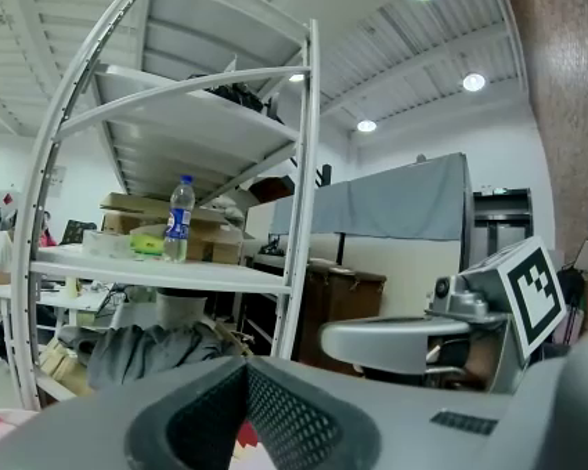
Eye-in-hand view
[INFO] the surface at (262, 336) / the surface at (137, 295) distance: 106.9 centimeters
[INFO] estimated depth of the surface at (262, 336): 161.3 centimeters
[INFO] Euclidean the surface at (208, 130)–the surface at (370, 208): 148.7 centimeters
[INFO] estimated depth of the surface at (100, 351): 31.3 centimeters
